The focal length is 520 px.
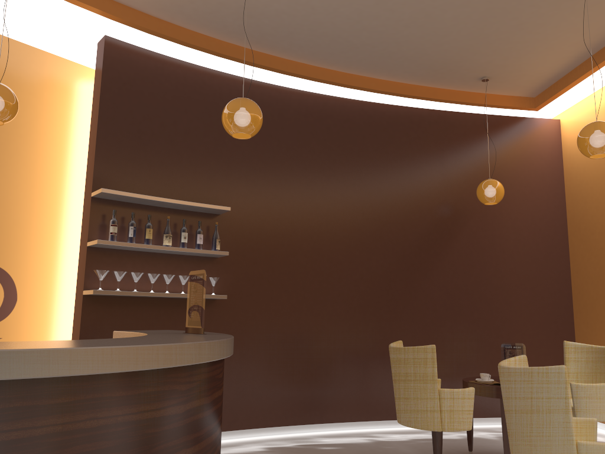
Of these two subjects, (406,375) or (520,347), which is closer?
(406,375)

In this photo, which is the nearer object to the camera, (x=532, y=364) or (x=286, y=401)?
(x=286, y=401)

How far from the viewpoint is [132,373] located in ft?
6.97

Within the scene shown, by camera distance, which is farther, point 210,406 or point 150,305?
point 150,305

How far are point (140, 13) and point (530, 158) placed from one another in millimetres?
4897

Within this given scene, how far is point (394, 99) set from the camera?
21.2 feet

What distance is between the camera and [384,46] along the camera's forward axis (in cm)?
545

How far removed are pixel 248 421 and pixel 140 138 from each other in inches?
117

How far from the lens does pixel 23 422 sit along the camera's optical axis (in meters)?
1.81

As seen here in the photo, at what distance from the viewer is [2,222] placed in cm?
480

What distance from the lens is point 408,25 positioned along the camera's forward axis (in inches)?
199

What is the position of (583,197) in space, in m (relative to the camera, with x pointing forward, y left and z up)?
(6.31, -3.38, 0.36)

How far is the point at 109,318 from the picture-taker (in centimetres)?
464

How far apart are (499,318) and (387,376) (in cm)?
157

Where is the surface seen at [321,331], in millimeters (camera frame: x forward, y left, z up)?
(5709, -203, -1136)

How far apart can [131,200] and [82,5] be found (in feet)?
5.68

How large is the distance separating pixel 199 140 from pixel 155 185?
69 cm

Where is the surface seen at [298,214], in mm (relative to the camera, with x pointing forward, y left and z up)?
(5818, 43, 141)

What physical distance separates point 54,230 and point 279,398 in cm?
282

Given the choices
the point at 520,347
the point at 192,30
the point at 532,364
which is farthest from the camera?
the point at 532,364

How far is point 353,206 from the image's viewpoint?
19.9 ft

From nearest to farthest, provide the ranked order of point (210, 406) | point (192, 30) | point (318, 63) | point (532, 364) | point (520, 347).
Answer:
point (210, 406), point (520, 347), point (192, 30), point (318, 63), point (532, 364)

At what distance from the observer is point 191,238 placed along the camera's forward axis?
520cm
